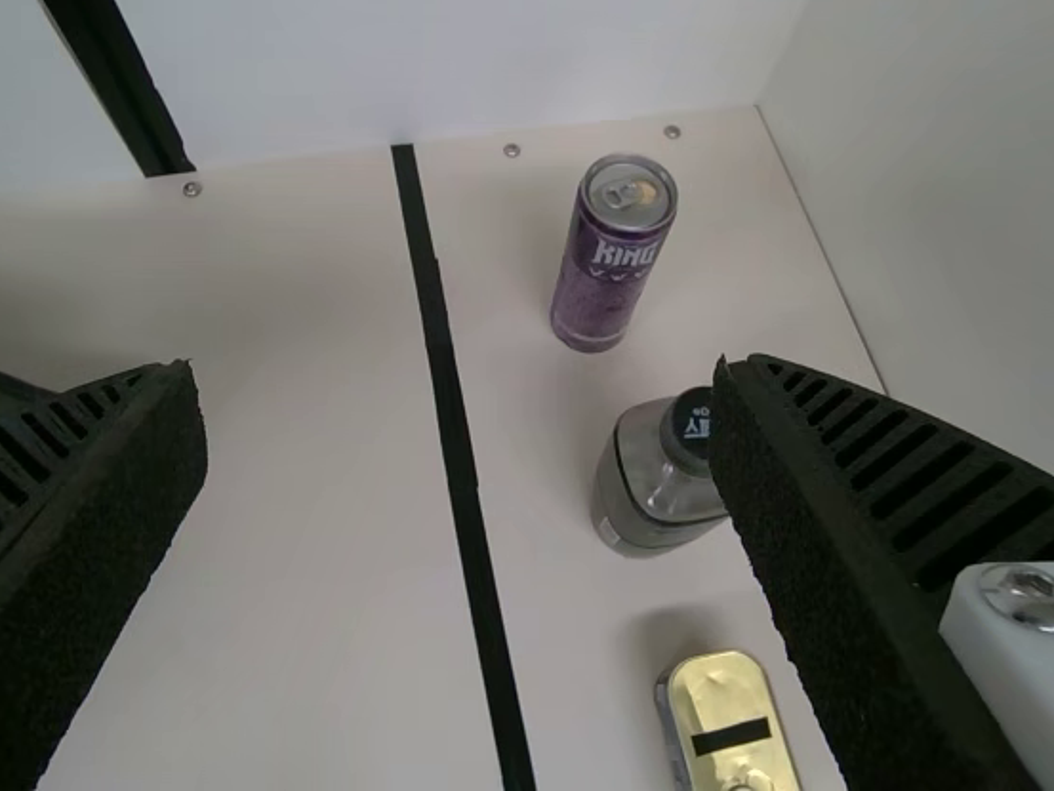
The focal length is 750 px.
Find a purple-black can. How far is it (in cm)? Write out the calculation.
Location: (626, 208)
Opposite edges: (569, 244), (653, 263)
Size in pixels = √((653 − 569)² + (263 − 244)²) = 86 px
Physical size ≈ 5.0 cm
Distance from the camera = focal length × physical size / size in pixels = 750 × 5.0 / 86 = 43.6 cm
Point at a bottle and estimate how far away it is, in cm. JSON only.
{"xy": [654, 490], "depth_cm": 36.4}
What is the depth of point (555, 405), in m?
0.519
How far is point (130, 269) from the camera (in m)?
0.549
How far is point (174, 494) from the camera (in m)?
0.098
